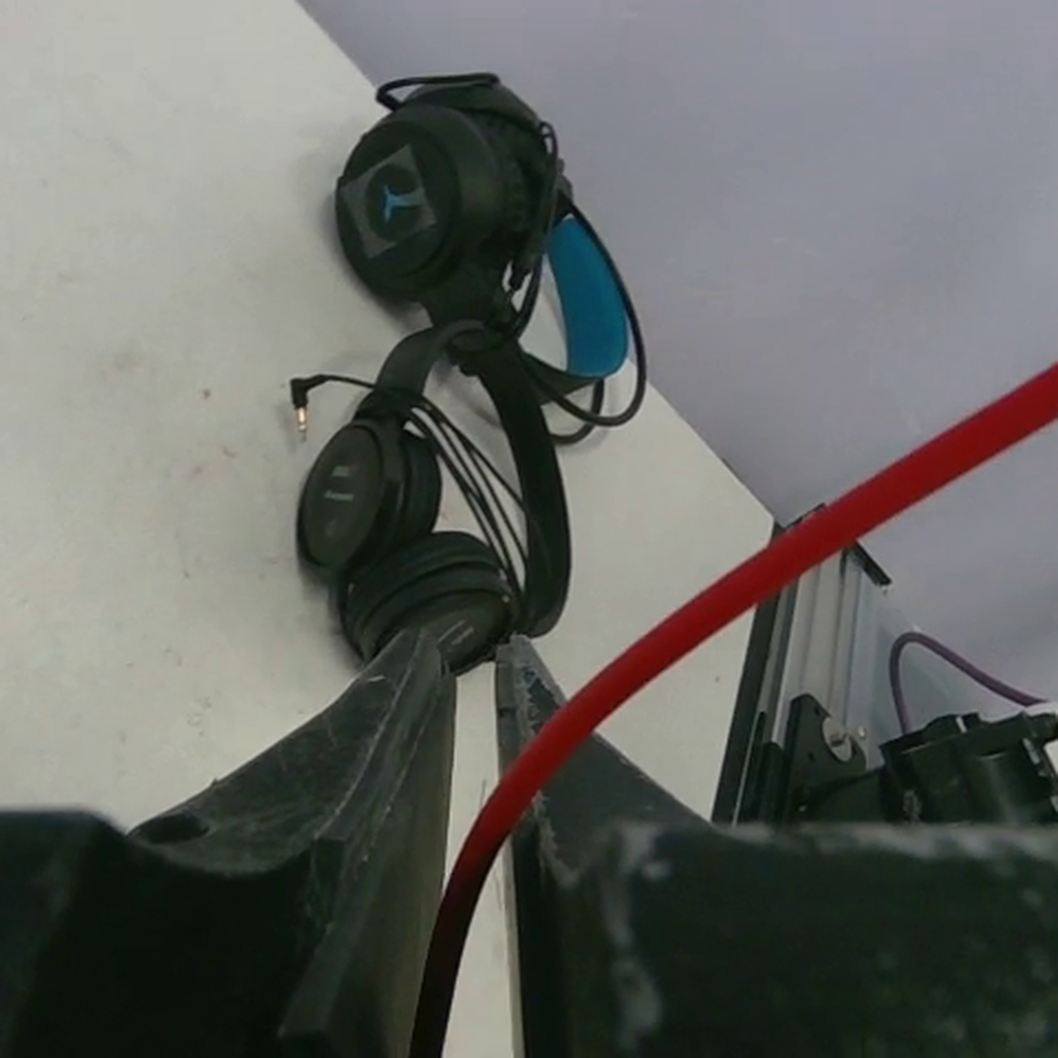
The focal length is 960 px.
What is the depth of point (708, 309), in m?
0.714
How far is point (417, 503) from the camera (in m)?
0.382
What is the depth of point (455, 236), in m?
0.477
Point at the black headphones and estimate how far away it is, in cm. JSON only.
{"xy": [417, 578], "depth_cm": 37.2}
